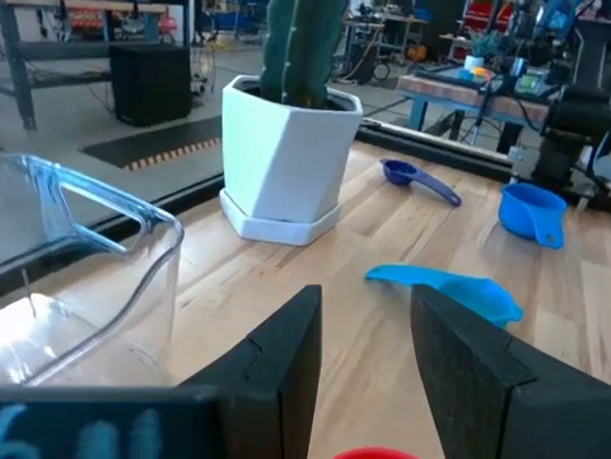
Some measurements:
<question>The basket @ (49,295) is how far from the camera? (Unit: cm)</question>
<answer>Around 30.8 centimeters</answer>
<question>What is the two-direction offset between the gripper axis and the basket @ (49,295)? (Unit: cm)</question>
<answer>22.5 centimeters left, 9.3 centimeters down</answer>
